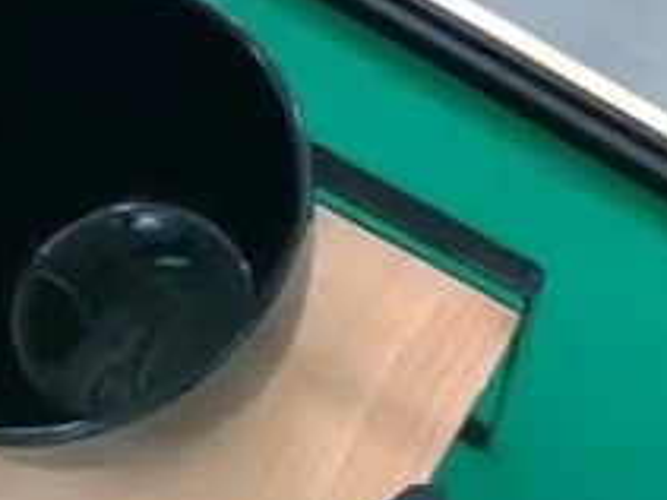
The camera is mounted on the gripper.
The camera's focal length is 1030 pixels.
Q: What depth does the camera see the surface at (374, 495) at in centimeters?
A: 28.1
Q: What depth does the camera see the surface at (74, 55) at in centimeters?
A: 26.6
Q: Let me know the depth of the surface at (124, 219). Use centimeters.
A: 30.9
Q: What is the depth value of the surface at (580, 77) in centimeters?
A: 48.4
Q: How far off is the surface at (409, 349) from whoever took this picture in centimeters?
A: 29.7
Q: Tell me the distance between the surface at (124, 219) and the surface at (580, 77). Use centimeters.
A: 25.7
Q: Is the surface at (358, 87) less than 26 centimetres away from where the picture was taken?
A: no
